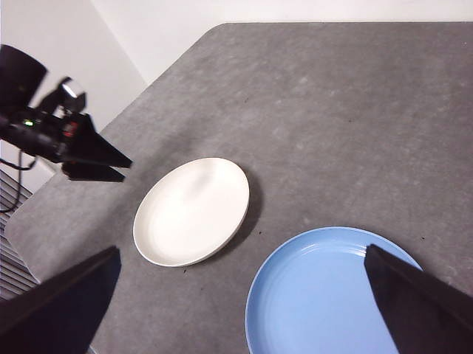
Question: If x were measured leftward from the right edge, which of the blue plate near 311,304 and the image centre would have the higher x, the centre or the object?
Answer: the centre

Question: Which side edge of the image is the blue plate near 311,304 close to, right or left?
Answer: right

